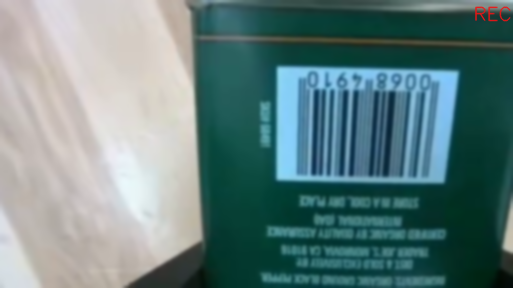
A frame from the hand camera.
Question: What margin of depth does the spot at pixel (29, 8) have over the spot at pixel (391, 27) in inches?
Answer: I'd say 4.4 inches.

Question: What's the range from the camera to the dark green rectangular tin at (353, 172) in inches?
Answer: 2.6 inches from the camera.

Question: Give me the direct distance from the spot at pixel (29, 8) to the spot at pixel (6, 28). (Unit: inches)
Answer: The distance is about 0.5 inches.

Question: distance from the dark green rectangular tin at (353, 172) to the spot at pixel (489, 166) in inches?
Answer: Close to 0.9 inches.

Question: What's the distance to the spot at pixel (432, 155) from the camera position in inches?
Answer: The camera is 2.6 inches from the spot at pixel (432, 155).

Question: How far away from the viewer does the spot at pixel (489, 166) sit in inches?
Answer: About 2.6 inches from the camera.

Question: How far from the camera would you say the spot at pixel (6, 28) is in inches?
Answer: The spot at pixel (6, 28) sits about 6.9 inches away.

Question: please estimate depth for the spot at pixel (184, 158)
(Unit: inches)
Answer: 6.8 inches or so.

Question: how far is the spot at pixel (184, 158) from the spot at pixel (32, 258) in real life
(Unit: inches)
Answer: approx 2.9 inches

